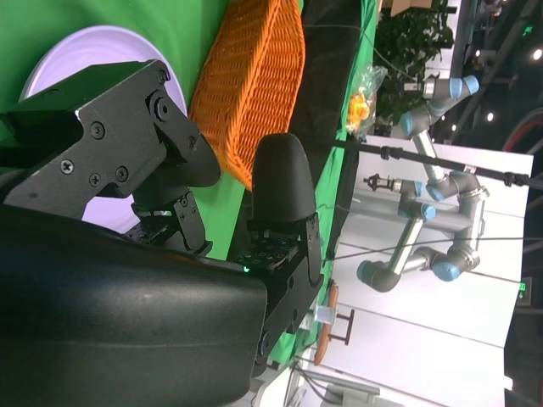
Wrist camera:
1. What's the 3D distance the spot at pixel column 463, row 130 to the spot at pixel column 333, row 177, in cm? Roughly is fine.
424 cm.
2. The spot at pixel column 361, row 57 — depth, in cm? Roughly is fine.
115 cm.
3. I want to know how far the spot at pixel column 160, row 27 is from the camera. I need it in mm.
339 mm.
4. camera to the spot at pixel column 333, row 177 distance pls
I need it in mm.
1092 mm.
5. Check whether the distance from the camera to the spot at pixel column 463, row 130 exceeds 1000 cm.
No.
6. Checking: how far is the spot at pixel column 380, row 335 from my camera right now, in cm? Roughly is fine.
184 cm.
